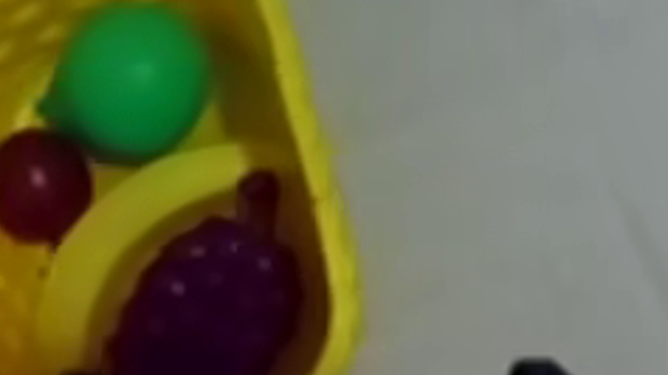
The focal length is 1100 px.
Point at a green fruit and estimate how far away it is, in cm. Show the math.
Position in the image: (128, 97)
Edges: (98, 152), (170, 8)
Apparent size = sqrt((170 - 98)^2 + (152 - 8)^2) = 161 px
Physical size ≈ 6.9 cm
Depth = focal length * physical size / apparent size = 1100 * 6.9 / 161 = 47.1 cm
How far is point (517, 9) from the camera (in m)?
0.479
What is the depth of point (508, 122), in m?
0.467
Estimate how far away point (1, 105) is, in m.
0.478
